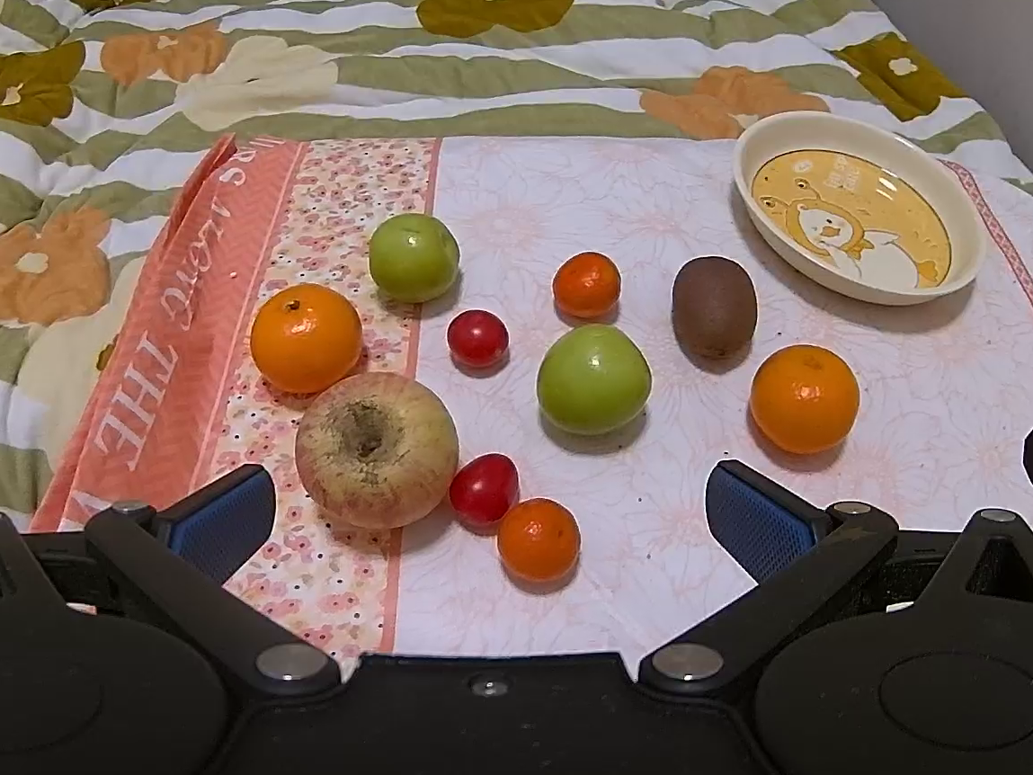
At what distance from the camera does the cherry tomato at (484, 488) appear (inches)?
The depth is 11.8 inches.
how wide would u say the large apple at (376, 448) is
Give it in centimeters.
It's about 7.1 centimeters across.
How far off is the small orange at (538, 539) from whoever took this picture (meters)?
Maybe 0.276 meters.
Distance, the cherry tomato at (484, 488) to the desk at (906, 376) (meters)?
Somewhere around 0.267 meters.
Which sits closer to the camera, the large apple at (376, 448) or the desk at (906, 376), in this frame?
The large apple sits closer.
